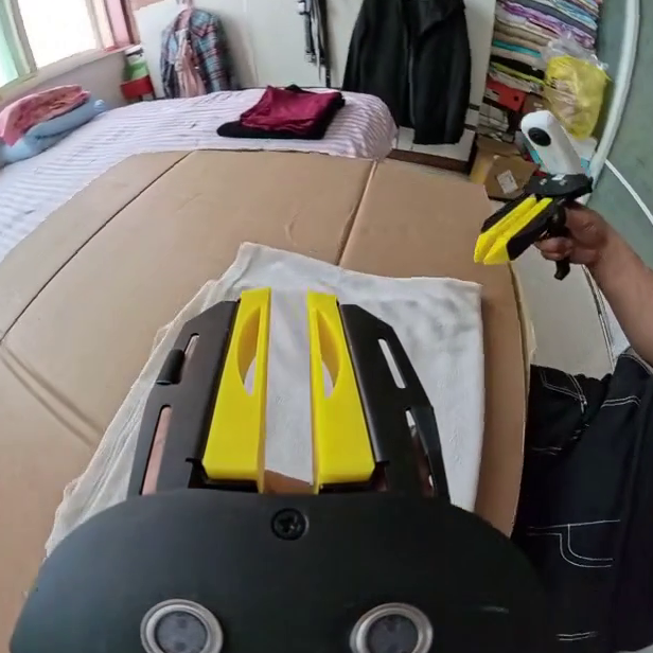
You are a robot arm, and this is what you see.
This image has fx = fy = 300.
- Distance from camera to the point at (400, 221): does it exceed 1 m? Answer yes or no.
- No.
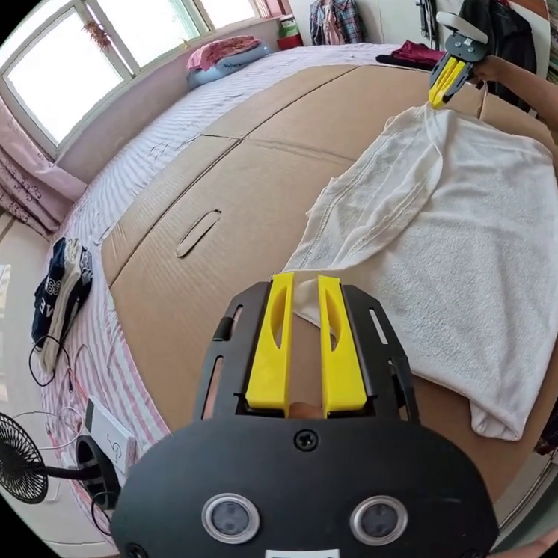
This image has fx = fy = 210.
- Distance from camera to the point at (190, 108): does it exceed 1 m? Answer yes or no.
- Yes.
